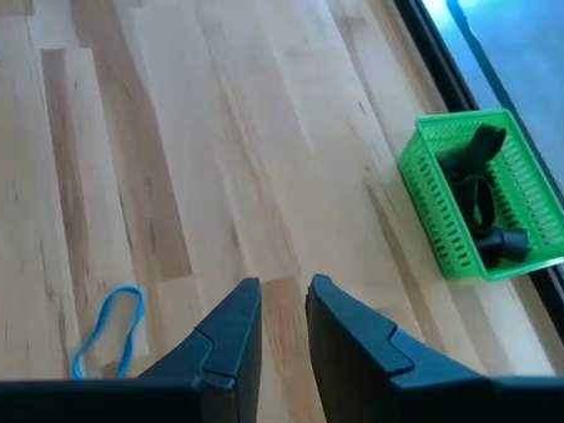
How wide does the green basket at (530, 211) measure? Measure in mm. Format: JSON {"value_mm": 118}
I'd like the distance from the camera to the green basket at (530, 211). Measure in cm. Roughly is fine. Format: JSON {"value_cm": 38}
